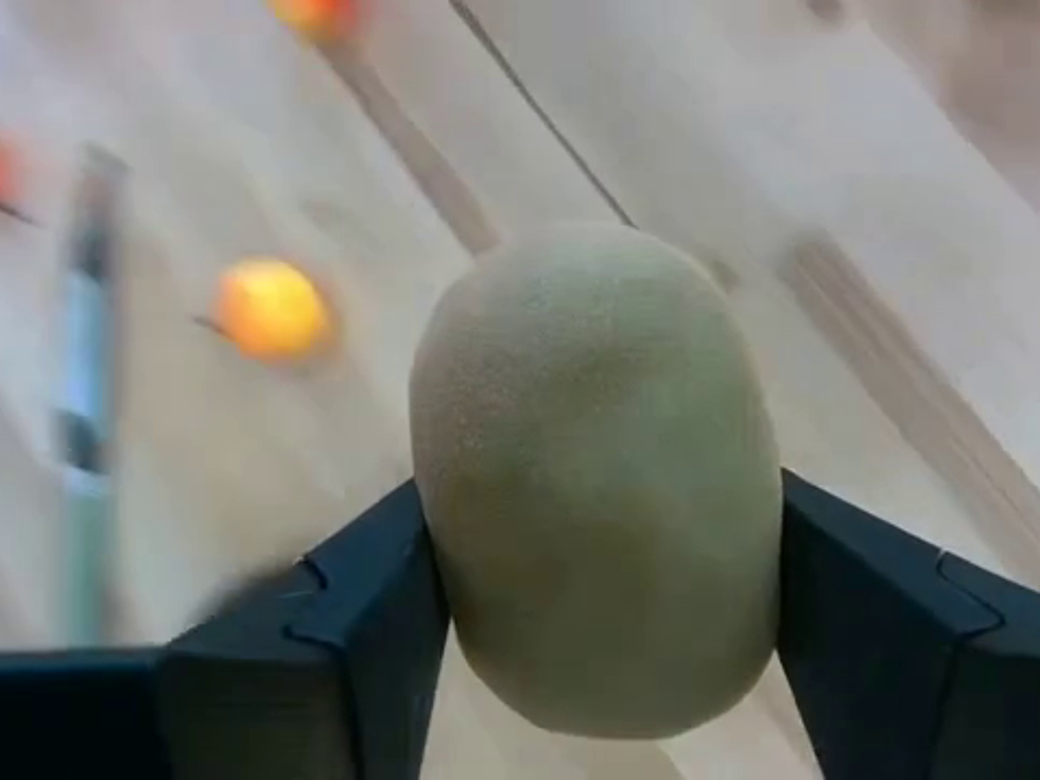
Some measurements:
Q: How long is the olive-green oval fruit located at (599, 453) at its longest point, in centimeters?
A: Best guess, 6.3 centimeters.
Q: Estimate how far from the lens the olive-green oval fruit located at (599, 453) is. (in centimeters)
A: 7.6 centimeters or so.
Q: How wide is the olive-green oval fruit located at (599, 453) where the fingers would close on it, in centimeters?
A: roughly 4.2 centimeters
